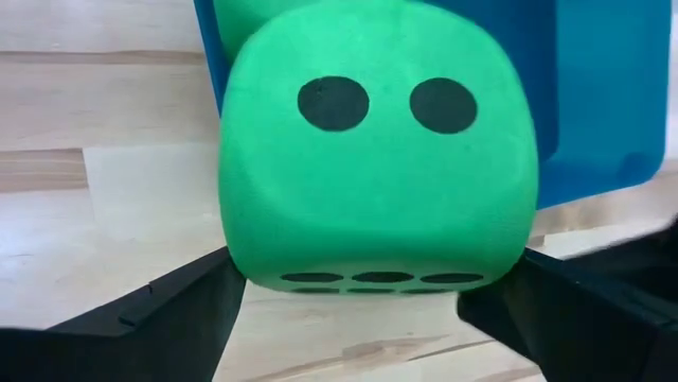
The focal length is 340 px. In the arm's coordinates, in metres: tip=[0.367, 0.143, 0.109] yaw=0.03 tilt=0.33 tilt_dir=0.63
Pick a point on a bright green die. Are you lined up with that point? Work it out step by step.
Bright green die: pixel (377, 184)
Where the gripper would land: (373, 253)
Offset right in the image ≈ -0.014 m
Offset up in the image ≈ 0.028 m
Image right, in the arm's axes = (cos(yaw), sin(yaw)) = (cos(0.03), sin(0.03)) = (1.000, 0.030)
Image up, in the arm's axes = (-sin(yaw), cos(yaw)) = (-0.030, 1.000)
Move = offset right × image right + offset up × image up = -0.014 × (1.000, 0.030) + 0.028 × (-0.030, 1.000) = (-0.015, 0.028) m
Goal = tip + move = (0.367, 0.143) + (-0.015, 0.028) = (0.352, 0.171) m
Distance to move = √((-0.015)² + 0.028²) = 0.032 m
Lined up (within 0.02 m)? 0.032 ≥ 0.02, so no
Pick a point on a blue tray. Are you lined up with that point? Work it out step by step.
Blue tray: pixel (587, 47)
Where the gripper would land: (373, 253)
Offset right in the image ≈ 0.193 m
Offset up in the image ≈ 0.098 m
Image right, in the arm's axes = (cos(yaw), sin(yaw)) = (cos(0.03), sin(0.03)) = (1.000, 0.030)
Image up, in the arm's axes = (-sin(yaw), cos(yaw)) = (-0.030, 1.000)
Move = offset right × image right + offset up × image up = 0.193 × (1.000, 0.030) + 0.098 × (-0.030, 1.000) = (0.190, 0.104) m
Goal = tip + move = (0.367, 0.143) + (0.190, 0.104) = (0.557, 0.247) m
Distance to move = √(0.190² + 0.104²) = 0.217 m
Lined up (within 0.02 m)? 0.217 ≥ 0.02, so no
